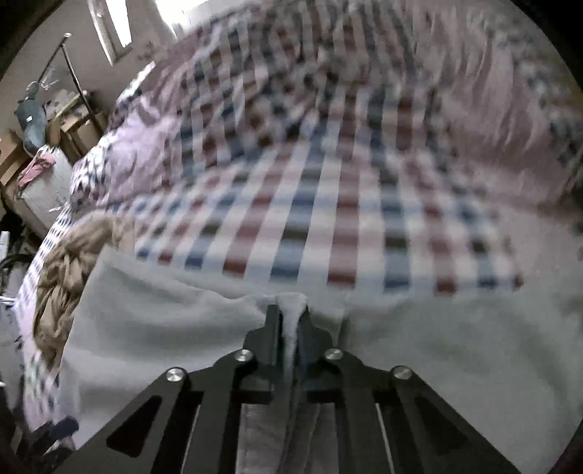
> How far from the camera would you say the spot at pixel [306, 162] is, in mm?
~290 mm
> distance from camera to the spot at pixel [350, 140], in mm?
~292 mm
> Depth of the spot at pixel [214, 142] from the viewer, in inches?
~14 in
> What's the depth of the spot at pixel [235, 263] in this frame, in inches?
~8 in
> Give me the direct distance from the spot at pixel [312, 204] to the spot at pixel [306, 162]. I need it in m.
~0.09 m
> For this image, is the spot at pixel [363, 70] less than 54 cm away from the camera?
yes
